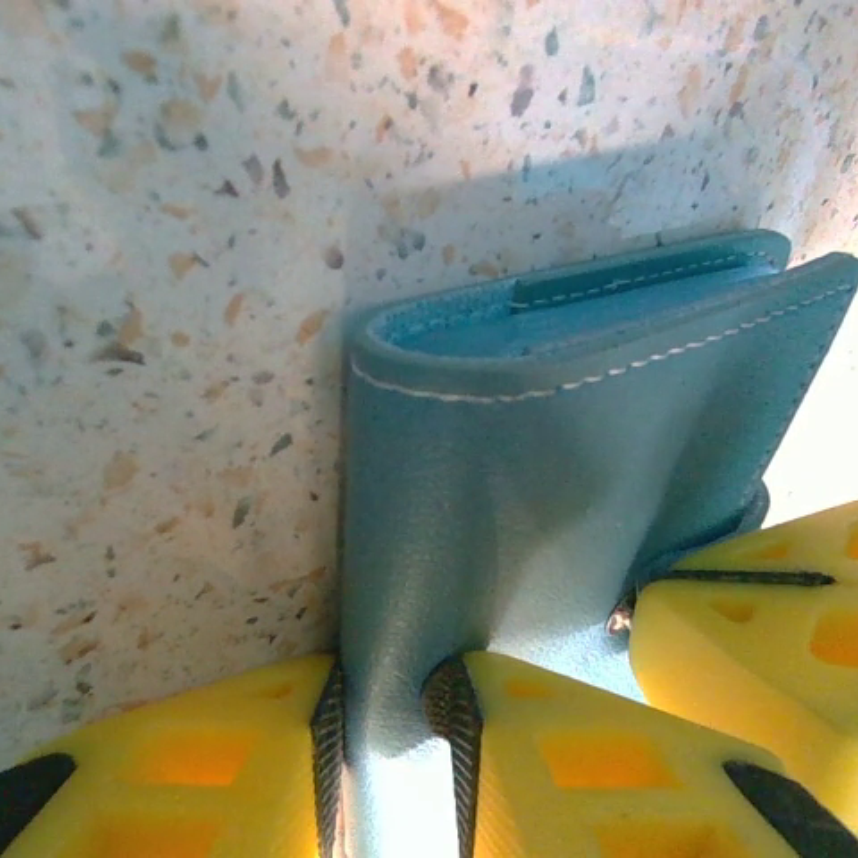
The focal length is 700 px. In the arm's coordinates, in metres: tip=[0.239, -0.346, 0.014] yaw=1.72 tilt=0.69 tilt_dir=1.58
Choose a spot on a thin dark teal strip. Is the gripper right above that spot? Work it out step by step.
Thin dark teal strip: at (628, 281)
Going straight down, the gripper lands at: (395, 683)
Offset right in the picture ≈ 0.038 m
Offset up in the picture ≈ 0.047 m
Picture right, in the arm's axes = (cos(yaw), sin(yaw)) = (cos(1.72), sin(1.72)) = (-0.149, 0.989)
Picture up, in the arm's axes = (-sin(yaw), cos(yaw)) = (-0.989, -0.149)
Move = offset right × picture right + offset up × picture up = 0.038 × (-0.149, 0.989) + 0.047 × (-0.989, -0.149) = (-0.052, 0.031) m
Target = tip + move = (0.239, -0.346) + (-0.052, 0.031) = (0.187, -0.315) m
Length of the move = √((-0.052)² + 0.031²) = 0.061 m
Lined up (within 0.02 m)? 0.061 ≥ 0.02, so no
